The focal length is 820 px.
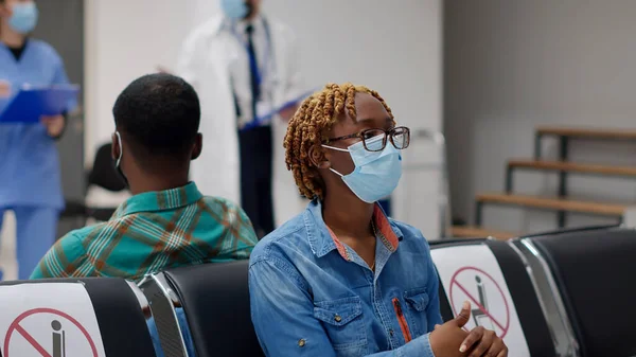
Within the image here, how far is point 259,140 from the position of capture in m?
4.28

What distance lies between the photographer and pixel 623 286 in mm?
2131

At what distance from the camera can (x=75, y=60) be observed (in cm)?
616

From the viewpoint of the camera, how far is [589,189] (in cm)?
601

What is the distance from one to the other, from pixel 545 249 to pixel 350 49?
11.5 ft

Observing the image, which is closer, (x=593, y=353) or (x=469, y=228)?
(x=593, y=353)

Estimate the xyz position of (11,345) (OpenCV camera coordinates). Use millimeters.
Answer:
(-492, 269, 1309)

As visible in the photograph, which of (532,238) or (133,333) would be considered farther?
(532,238)

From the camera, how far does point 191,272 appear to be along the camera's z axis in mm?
1526

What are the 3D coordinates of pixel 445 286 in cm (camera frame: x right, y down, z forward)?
(30, 25, 190)

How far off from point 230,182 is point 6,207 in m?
1.11

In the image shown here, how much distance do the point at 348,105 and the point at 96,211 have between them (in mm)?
2750

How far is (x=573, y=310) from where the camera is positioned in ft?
6.64

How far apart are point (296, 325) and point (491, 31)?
5.72m

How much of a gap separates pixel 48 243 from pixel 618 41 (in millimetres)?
4172

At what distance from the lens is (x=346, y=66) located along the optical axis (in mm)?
5387

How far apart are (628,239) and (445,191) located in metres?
3.14

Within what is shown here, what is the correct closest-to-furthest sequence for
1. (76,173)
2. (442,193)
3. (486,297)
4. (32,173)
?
(486,297) < (32,173) < (442,193) < (76,173)

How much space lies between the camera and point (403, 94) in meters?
5.66

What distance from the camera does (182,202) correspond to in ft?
5.48

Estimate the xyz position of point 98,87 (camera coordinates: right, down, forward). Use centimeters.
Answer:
(-166, -69, 616)

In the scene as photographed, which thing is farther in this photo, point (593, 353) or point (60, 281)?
point (593, 353)

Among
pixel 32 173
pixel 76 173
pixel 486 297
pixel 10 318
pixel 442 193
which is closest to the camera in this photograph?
pixel 10 318
